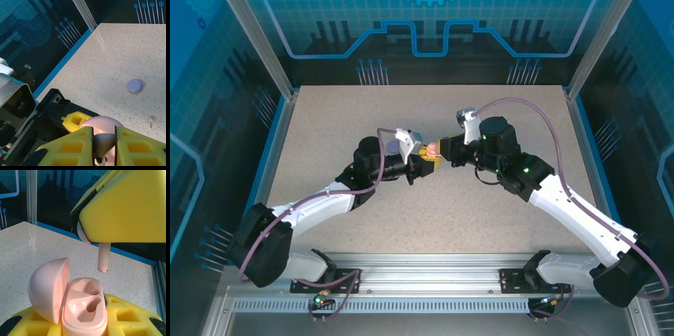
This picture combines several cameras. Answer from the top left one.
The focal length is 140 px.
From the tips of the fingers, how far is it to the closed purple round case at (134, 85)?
around 36.0 cm

